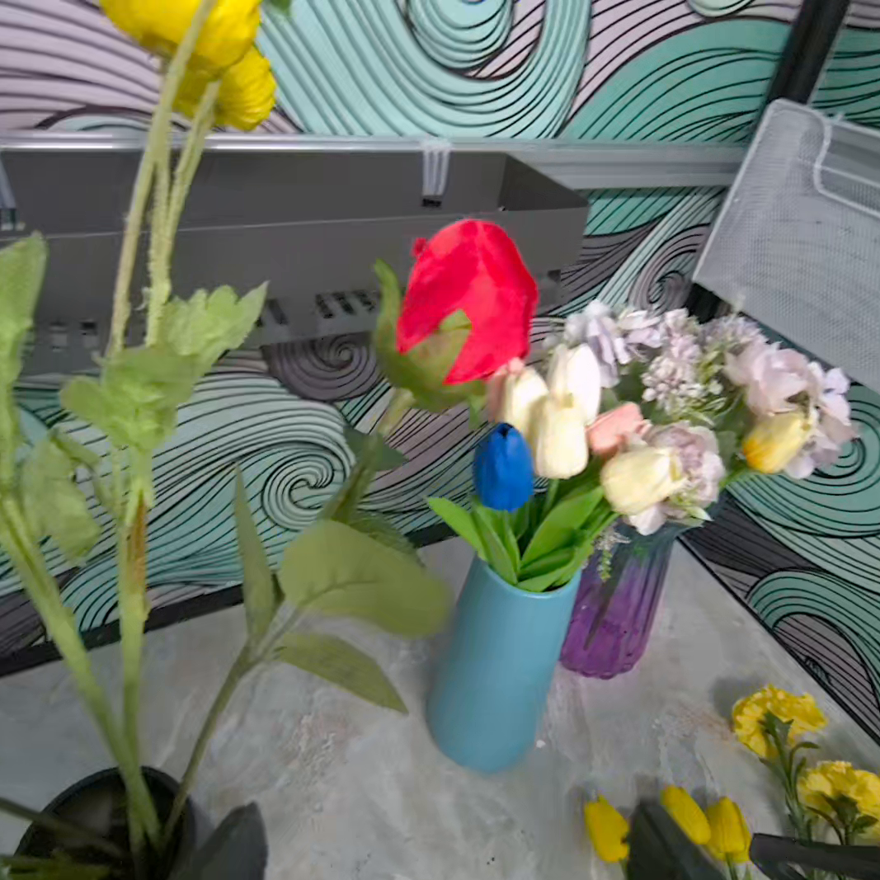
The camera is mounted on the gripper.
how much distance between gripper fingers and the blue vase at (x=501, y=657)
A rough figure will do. About 30cm.
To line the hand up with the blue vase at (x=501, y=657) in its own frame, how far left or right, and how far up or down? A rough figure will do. Right: 4cm / down: 18cm.
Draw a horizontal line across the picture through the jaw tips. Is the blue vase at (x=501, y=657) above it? Yes.
